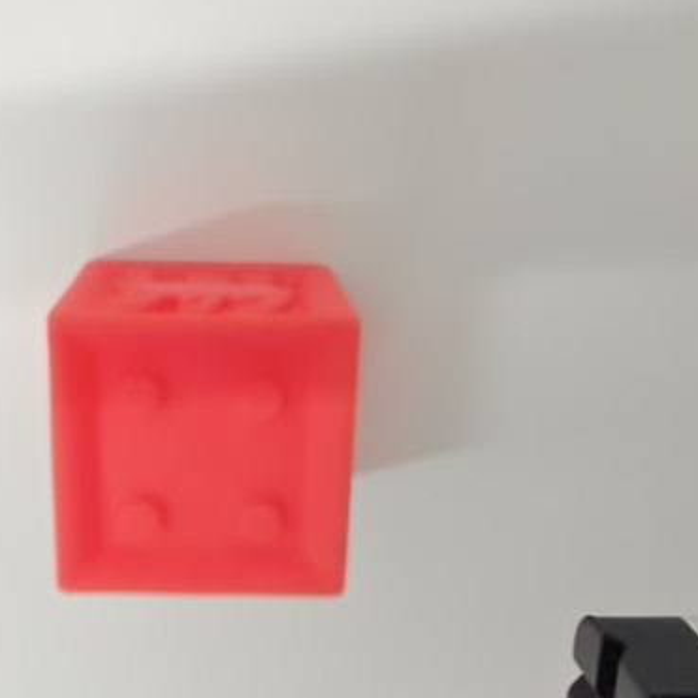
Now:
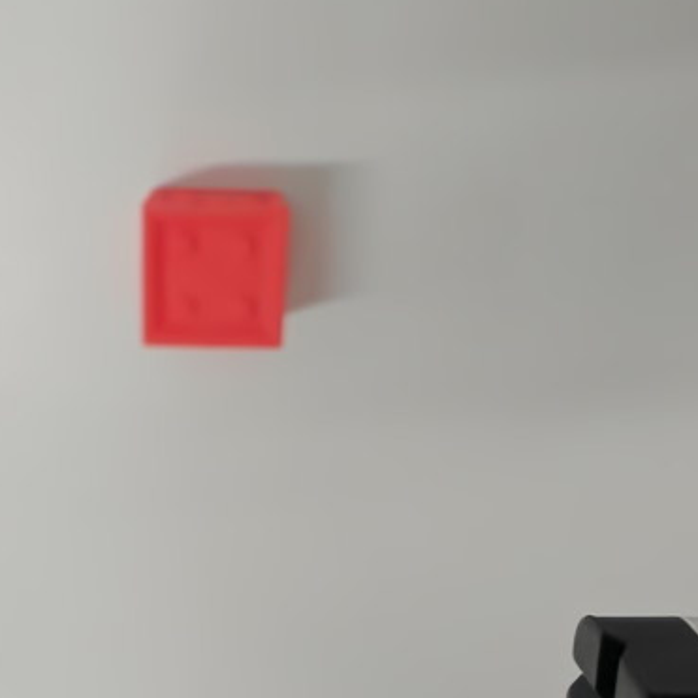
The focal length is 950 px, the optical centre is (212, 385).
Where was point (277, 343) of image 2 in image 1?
[339, 587]
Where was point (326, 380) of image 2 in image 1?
[411, 594]
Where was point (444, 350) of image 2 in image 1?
[628, 541]
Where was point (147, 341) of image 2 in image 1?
[70, 587]
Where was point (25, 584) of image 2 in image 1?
out of view
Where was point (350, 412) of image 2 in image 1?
[454, 648]
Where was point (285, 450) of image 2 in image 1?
out of view
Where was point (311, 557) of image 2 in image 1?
out of view
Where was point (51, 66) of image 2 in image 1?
out of view
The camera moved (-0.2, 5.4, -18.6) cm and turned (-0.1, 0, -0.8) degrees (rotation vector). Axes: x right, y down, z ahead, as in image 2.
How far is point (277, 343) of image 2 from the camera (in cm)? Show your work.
Match in image 1: (339, 587)
Lens distortion: small
Corrected for the turn = (339, 587) rotated by (0.1, 0, 0.8) degrees = (336, 587)
Parallax in y = 587 - 343 = 244 px
Pixels from centre = 587 - 385 = 202 px
Depth = (focal length · move down - pixels from centre · move ahead) / parallax = (950 · 5.4 - 202 · (-18.6)) / 244 = (5130 - (-3757.2)) / 244 = 8887.2 / 244 = 36.4 cm
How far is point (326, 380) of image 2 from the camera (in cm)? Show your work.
Match in image 1: (411, 594)
Lens distortion: small
Corrected for the turn = (411, 594) rotated by (0.1, 0, 0.8) degrees = (408, 595)
Parallax in y = 595 - 380 = 215 px
Pixels from centre = 595 - 385 = 210 px
Depth = (focal length · move down - pixels from centre · move ahead) / parallax = (950 · 5.4 - 210 · (-18.6)) / 215 = (5130 - (-3906)) / 215 = 9036 / 215 = 42.0 cm
